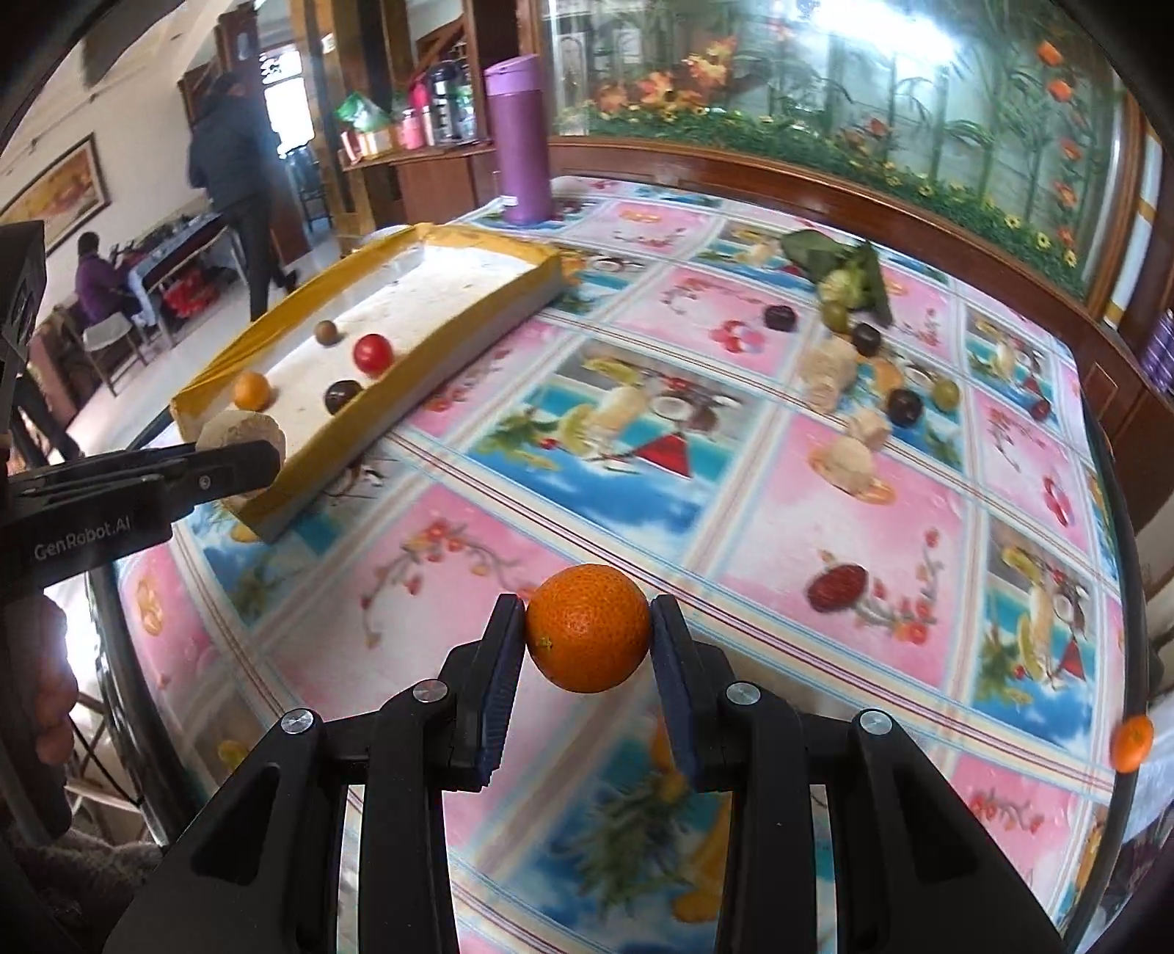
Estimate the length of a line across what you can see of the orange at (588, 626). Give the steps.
Real span ≈ 3.3 cm
Endpoints: (588, 564), (588, 692)
Span in pixels = 692 − 564 = 128 px
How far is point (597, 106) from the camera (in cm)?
102.9
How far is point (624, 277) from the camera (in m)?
0.36
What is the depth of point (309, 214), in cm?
319.2
